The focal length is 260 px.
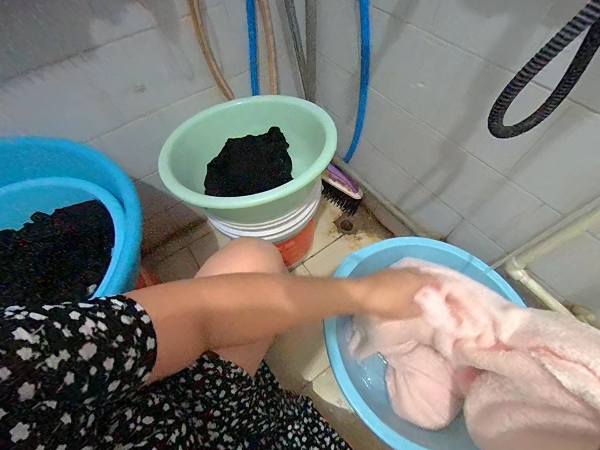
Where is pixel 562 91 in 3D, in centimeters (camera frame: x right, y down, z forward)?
(27.6, -14.0, 27.7)

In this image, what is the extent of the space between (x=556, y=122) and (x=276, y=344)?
73.9cm

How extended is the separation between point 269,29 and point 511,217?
2.166 ft

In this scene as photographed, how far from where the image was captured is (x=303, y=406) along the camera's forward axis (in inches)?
21.75

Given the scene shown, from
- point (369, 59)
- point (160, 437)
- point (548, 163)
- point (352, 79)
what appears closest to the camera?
point (160, 437)

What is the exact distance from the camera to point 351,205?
38.61 inches

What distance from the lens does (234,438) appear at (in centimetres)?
36.4

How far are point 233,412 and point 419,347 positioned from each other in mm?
342

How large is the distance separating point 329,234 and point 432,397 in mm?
577

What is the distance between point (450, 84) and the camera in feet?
1.556

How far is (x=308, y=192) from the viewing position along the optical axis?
22.53 inches

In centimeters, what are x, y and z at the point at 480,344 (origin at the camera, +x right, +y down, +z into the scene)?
(25.2, 16.7, 36.7)

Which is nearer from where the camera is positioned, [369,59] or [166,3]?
[166,3]

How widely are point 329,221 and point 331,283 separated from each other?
2.126 feet

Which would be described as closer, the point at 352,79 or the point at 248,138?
the point at 248,138

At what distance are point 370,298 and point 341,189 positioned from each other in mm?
611

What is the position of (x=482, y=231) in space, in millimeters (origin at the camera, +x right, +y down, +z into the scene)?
(390, 13, 565)

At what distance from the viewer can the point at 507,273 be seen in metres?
0.530

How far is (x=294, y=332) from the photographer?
2.454 ft

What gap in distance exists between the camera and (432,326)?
0.399 metres

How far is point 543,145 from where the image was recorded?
1.301 feet

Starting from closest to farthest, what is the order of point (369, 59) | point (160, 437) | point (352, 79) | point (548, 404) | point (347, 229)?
point (160, 437) < point (548, 404) < point (369, 59) < point (352, 79) < point (347, 229)
